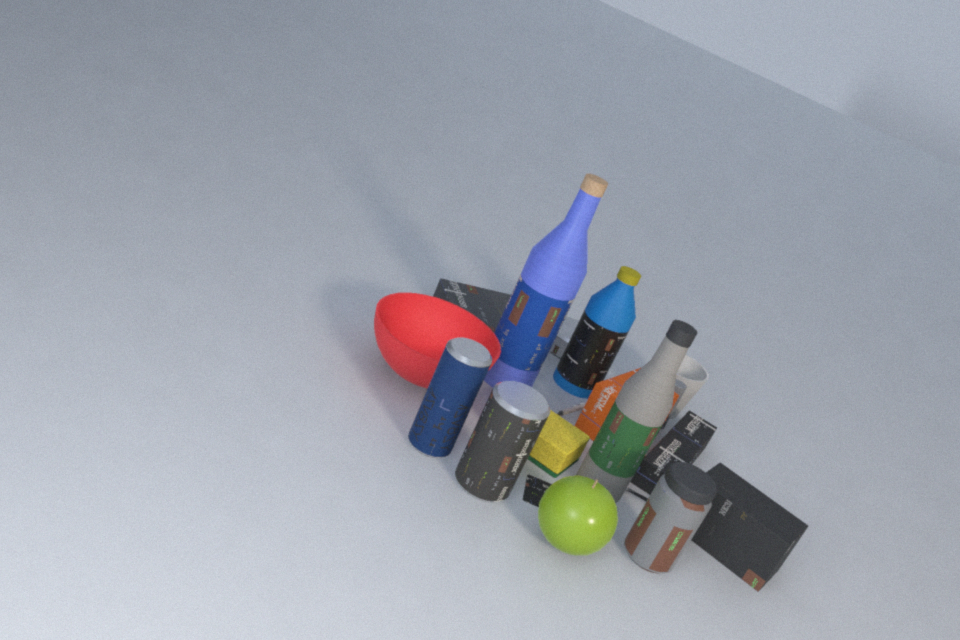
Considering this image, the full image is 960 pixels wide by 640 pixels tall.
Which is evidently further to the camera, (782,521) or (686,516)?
(782,521)

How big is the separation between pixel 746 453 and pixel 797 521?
0.883 ft

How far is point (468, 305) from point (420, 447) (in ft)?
1.125

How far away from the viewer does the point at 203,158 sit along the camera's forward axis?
5.151 ft

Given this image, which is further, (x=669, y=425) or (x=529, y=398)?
(x=669, y=425)

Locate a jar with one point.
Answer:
[670,517]

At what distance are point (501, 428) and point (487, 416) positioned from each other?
2.2 centimetres

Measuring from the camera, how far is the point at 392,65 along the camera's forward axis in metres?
2.527

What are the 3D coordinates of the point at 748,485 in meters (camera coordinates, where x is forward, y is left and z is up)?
(1.159, -0.318, -0.196)

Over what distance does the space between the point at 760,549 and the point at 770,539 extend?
18 millimetres

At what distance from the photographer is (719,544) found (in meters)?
1.128

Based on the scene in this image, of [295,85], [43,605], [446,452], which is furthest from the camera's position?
[295,85]

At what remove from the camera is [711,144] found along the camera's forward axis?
10.476 ft

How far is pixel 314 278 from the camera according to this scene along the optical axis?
4.461 feet

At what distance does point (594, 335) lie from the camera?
51.58 inches

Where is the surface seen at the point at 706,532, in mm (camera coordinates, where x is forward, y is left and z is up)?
(1135, -262, -246)

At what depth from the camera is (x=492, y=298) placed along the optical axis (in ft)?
4.715

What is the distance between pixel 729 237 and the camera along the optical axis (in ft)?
7.625
